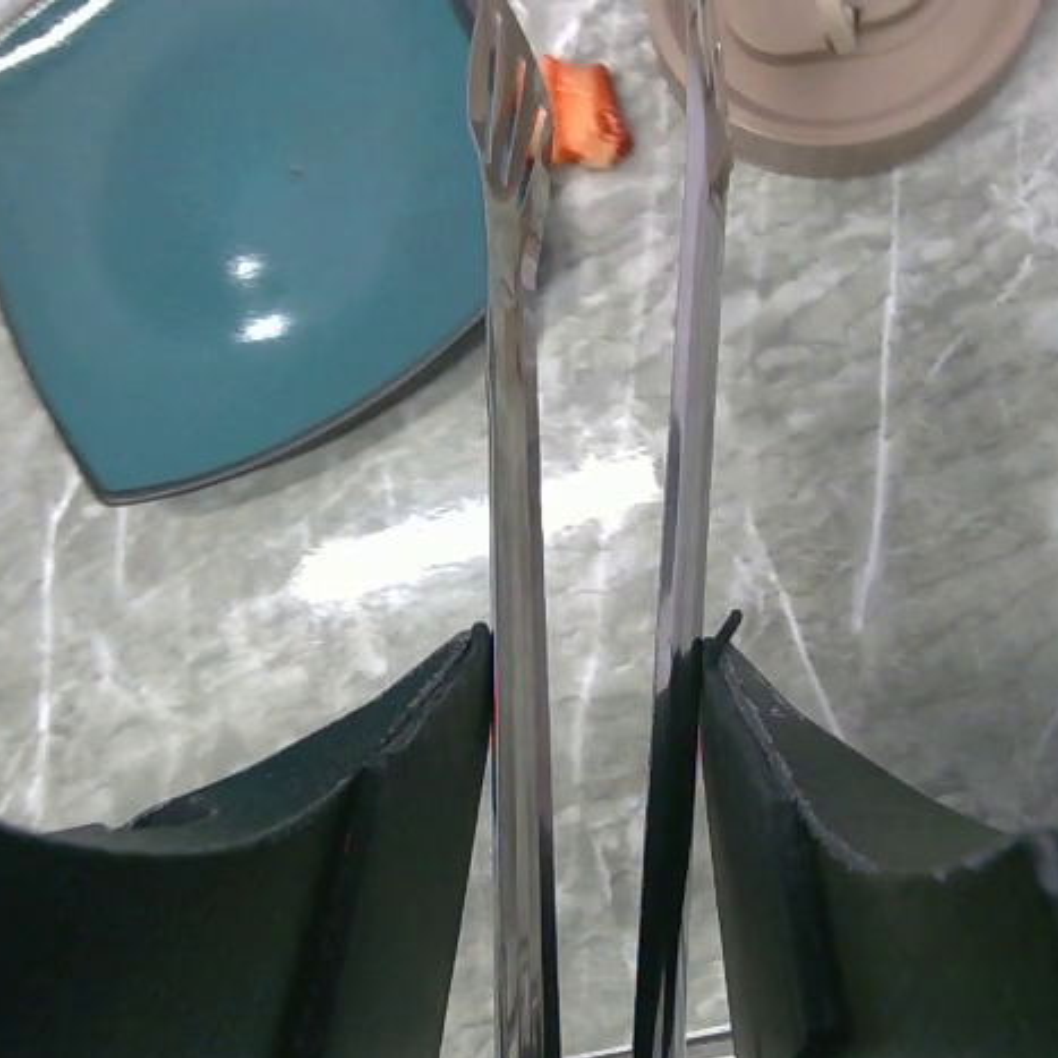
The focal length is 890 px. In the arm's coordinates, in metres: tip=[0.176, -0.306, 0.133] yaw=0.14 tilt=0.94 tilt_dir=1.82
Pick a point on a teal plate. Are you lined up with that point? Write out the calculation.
Teal plate: at (223, 193)
Where the gripper would land if lowered straight down: (672, 628)
Gap right in the picture ~ -0.152 m
Gap up in the picture ~ 0.142 m
Picture right, in the arm's axes = (cos(yaw), sin(yaw)) = (cos(0.14), sin(0.14)) = (0.990, 0.140)
Picture up, in the arm's axes = (-sin(yaw), cos(yaw)) = (-0.140, 0.990)
Move = gap right * picture right + gap up * picture up = -0.152 * (0.990, 0.140) + 0.142 * (-0.140, 0.990) = (-0.170, 0.119) m
Target = tip + move = (0.176, -0.306) + (-0.170, 0.119) = (0.006, -0.187) m
Length of the move = sqrt((-0.170)**2 + 0.119**2) = 0.208 m
Lined up (within 0.02 m)? 0.208 >= 0.02, so no
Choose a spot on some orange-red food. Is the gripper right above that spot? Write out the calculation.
Orange-red food: at (592, 134)
Where the gripper would land if lowered straight down: (672, 628)
Gap right in the picture ~ -0.025 m
Gap up in the picture ~ 0.152 m
Picture right, in the arm's axes = (cos(yaw), sin(yaw)) = (cos(0.14), sin(0.14)) = (0.990, 0.140)
Picture up, in the arm's axes = (-sin(yaw), cos(yaw)) = (-0.140, 0.990)
Move = gap right * picture right + gap up * picture up = -0.025 * (0.990, 0.140) + 0.152 * (-0.140, 0.990) = (-0.046, 0.147) m
Target = tip + move = (0.176, -0.306) + (-0.046, 0.147) = (0.130, -0.159) m
Length of the move = sqrt((-0.046)**2 + 0.147**2) = 0.154 m
Lined up (within 0.02 m)? 0.154 >= 0.02, so no
